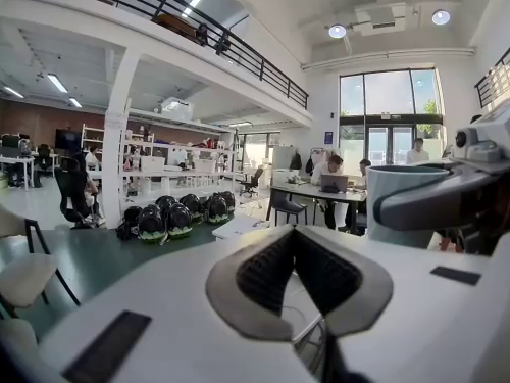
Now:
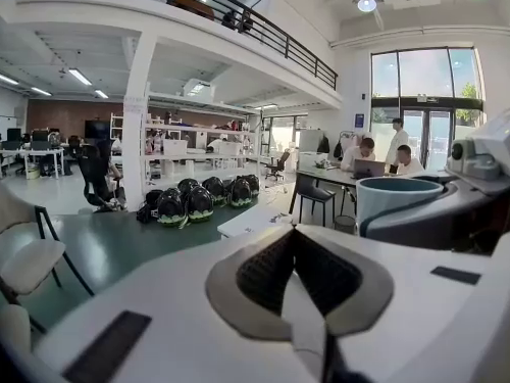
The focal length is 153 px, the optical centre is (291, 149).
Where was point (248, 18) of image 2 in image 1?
[226, 40]
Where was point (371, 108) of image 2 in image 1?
[340, 126]
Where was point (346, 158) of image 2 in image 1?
[315, 174]
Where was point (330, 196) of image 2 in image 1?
[303, 208]
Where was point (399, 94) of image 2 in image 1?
[364, 112]
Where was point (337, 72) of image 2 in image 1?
[308, 92]
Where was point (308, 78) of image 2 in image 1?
[281, 98]
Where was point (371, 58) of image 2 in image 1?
[340, 80]
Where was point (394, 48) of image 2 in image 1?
[360, 71]
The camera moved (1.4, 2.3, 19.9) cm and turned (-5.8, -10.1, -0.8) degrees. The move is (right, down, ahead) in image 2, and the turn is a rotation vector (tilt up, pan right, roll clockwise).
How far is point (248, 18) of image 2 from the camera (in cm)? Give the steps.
Match in image 1: (226, 40)
Lens distortion: too large to triangulate
Depth by eye ~ 246.6 cm
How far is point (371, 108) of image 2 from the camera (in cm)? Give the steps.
Match in image 1: (340, 126)
Lens distortion: too large to triangulate
Depth by eye ~ 458.6 cm
